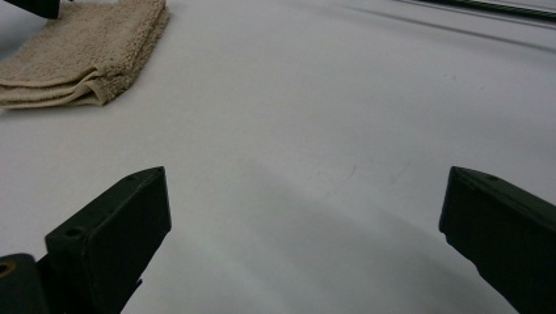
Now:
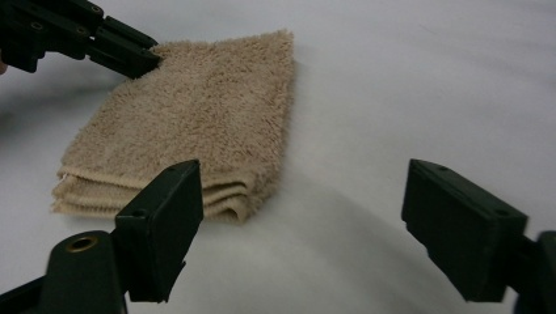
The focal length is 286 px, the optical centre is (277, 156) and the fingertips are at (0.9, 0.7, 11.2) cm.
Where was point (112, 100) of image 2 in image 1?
[31, 41]
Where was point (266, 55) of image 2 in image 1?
[143, 6]
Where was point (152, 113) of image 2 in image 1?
[59, 46]
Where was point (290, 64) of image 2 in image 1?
[158, 11]
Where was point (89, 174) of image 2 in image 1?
[6, 82]
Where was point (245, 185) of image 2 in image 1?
[97, 69]
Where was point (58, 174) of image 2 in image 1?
out of view
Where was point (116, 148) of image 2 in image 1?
[28, 66]
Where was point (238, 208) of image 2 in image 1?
[94, 88]
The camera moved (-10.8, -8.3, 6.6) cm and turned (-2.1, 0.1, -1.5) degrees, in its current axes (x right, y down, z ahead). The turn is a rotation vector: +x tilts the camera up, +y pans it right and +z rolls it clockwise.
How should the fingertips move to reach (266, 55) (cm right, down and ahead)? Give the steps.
In image 1: (143, 6)
Lens distortion: small
Without the rotation = (143, 6) rotated by (2.1, -0.1, 1.5) degrees = (144, -11)
Parallax in x = 144 - 266 = -122 px
Pixels from centre = 144 - 277 = -133 px
Depth = (focal length * move right - pixels from centre * move ahead) / parallax = (286 * (-10.8) - (-133) * 6.6) / (-122) = (-3088.8 - (-877.8)) / (-122) = -2211 / (-122) = 18.1 cm
Right of the camera = (x - centre x) * depth / focal length = (266 - 277) * 18.1 / 286 = -0.7 cm
Down from the camera = (y - centre y) * depth / focal length = (55 - 156) * 18.1 / 286 = -6.4 cm
Offset = (right, down, depth) - fingertips = (-0.7, -6.4, 18.1) - (0.9, 0.7, 11.2) = (-1.6, -7.1, 6.9) cm
Between the fingers? no
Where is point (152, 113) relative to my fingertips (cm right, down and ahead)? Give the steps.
In image 1: (59, 46)
Lens distortion: small
Without the rotation = (59, 46) rotated by (2.1, -0.1, 1.5) degrees = (58, 28)
Parallax in x = 58 - 152 = -94 px
Pixels from centre = 58 - 277 = -219 px
Depth = (focal length * move right - pixels from centre * move ahead) / parallax = (286 * (-10.8) - (-219) * 6.6) / (-94) = (-3088.8 - (-1445.4)) / (-94) = -1643.4 / (-94) = 17.5 cm
Right of the camera = (x - centre x) * depth / focal length = (152 - 277) * 17.5 / 286 = -7.6 cm
Down from the camera = (y - centre y) * depth / focal length = (113 - 156) * 17.5 / 286 = -2.6 cm
Offset = (right, down, depth) - fingertips = (-7.6, -2.6, 17.5) - (0.9, 0.7, 11.2) = (-8.5, -3.3, 6.3) cm
Between the fingers? no
